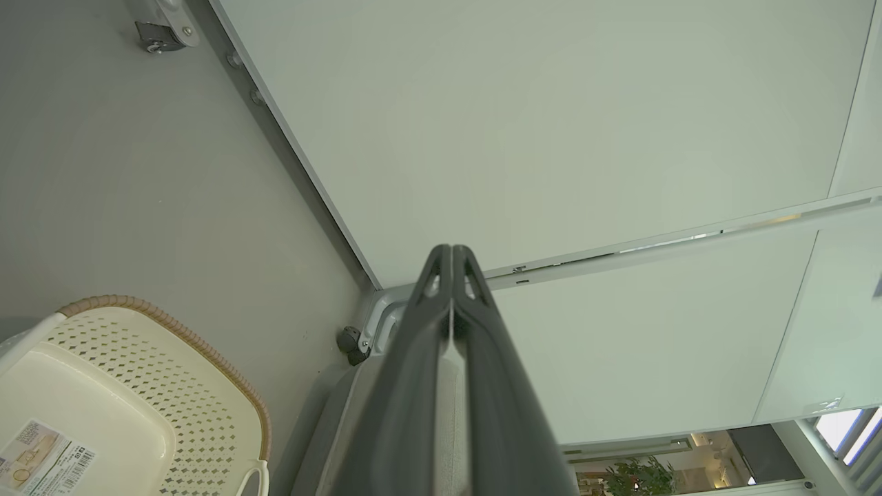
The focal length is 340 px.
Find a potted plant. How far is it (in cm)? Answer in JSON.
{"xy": [638, 475], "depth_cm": 409.9}
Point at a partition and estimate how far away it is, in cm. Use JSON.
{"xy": [551, 137], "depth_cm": 71.3}
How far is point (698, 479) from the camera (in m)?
3.779
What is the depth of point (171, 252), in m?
0.522
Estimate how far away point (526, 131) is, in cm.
71.0
